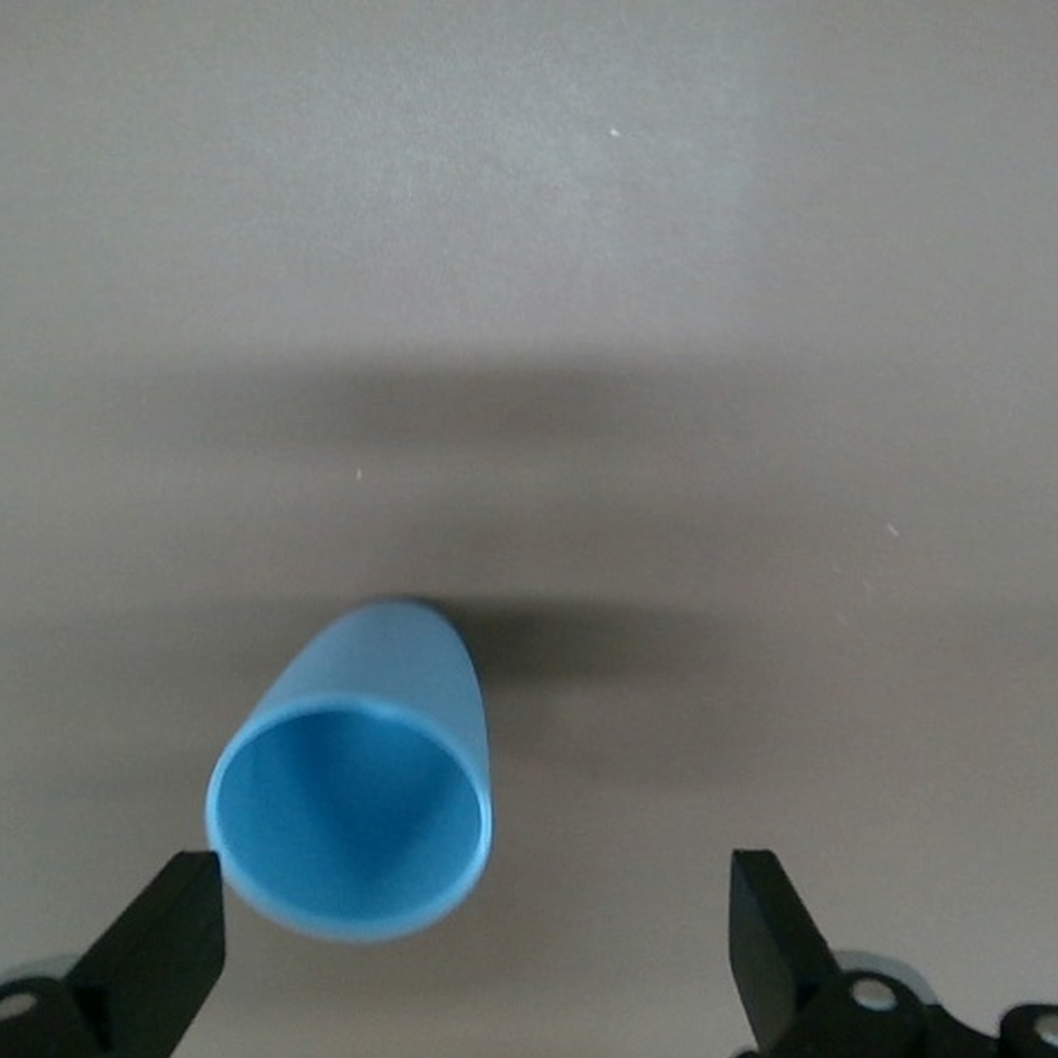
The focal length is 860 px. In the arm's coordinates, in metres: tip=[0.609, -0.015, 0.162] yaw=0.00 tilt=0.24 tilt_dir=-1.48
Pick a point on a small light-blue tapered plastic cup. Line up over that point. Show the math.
Small light-blue tapered plastic cup: at (345, 799)
Spot straight below the gripper: (495, 558)
Gap right in the image ≈ -0.054 m
Gap up in the image ≈ -0.072 m
Image right, in the arm's axes = (cos(yaw), sin(yaw)) = (cos(0.00), sin(0.00)) = (1.000, 0.000)
Image up, in the arm's axes = (-sin(yaw), cos(yaw)) = (0.000, 1.000)
Move = gap right · image right + gap up · image up = -0.054 · (1.000, 0.000) + (-0.072) · (0.000, 1.000) = (-0.054, -0.072) m
Target = tip + move = (0.609, -0.015) + (-0.054, -0.072) = (0.555, -0.087) m
Length of the move = √((-0.054)² + (-0.072)²) = 0.090 m
Lined up to begin with (within 0.02 m)? 0.090 ≥ 0.02, so no
